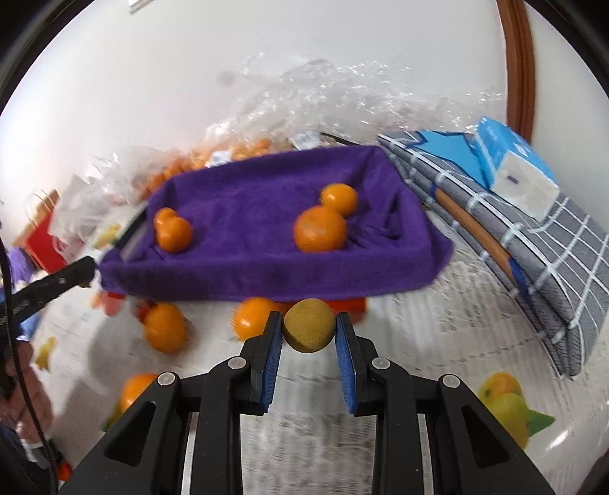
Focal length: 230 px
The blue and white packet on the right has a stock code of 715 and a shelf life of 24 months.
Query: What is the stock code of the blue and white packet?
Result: The stock code is 715.
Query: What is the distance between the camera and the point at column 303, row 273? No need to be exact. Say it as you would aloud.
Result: six inches
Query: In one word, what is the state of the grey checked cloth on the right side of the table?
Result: Folded
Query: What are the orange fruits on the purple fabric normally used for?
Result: Eating or making juice
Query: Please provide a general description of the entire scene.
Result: A black two-fingered gripper holds a small, round, olive-yellow object above a table covered with a fruit-patterned cloth. Behind it, several orange fruits rest on purple fabric, with more oranges on the table and in clear plastic at the back. A grey checked cloth with a blue and white packet on top lies on the right.
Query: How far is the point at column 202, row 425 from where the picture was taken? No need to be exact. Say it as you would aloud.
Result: two inches
